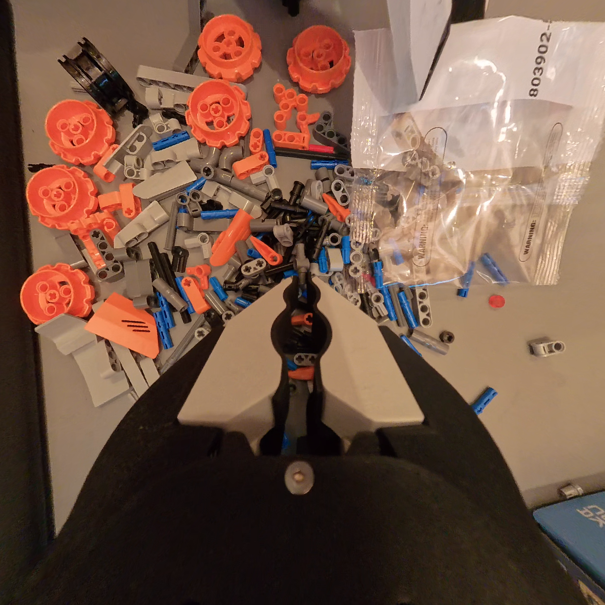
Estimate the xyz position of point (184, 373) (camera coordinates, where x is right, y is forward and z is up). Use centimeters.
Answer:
(-3.5, 7.5, -2.1)

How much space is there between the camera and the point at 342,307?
105 millimetres

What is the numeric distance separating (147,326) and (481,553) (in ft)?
0.555

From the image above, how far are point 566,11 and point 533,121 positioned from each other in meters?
0.137

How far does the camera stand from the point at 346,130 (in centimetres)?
16.8

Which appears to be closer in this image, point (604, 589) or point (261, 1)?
point (604, 589)

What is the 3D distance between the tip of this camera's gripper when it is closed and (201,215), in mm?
72

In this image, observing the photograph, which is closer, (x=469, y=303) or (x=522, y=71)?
(x=522, y=71)

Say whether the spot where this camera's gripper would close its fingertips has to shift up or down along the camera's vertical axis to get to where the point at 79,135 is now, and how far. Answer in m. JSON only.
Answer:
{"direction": "up", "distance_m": 0.088}

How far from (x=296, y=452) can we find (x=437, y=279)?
0.453 ft

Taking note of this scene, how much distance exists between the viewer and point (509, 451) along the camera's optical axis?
157 mm

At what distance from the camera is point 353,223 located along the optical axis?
0.153 meters

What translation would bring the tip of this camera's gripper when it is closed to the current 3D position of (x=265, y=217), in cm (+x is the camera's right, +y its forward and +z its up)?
(-2.5, 1.3, 4.1)

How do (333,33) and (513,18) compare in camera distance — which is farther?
(333,33)

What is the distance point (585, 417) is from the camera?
15.8cm

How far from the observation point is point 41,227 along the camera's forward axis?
16.3cm

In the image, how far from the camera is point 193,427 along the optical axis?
0.062 metres

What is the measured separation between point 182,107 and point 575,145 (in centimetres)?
22.3

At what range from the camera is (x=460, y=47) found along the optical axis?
0.109m

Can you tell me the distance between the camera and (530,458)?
0.516 ft

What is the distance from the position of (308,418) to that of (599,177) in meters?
0.245

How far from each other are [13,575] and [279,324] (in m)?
0.207

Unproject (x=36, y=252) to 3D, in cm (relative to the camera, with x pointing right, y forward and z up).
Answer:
(-17.1, 16.3, 3.2)

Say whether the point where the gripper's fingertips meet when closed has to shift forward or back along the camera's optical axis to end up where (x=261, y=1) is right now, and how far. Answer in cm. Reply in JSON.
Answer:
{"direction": "forward", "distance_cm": 1.9}

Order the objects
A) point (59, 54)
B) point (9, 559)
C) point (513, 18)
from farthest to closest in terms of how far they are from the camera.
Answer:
point (59, 54)
point (9, 559)
point (513, 18)

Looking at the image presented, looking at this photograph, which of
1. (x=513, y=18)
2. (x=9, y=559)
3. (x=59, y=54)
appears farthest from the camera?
(x=59, y=54)

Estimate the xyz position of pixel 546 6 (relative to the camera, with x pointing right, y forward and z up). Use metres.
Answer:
(0.165, 0.172, 0.200)
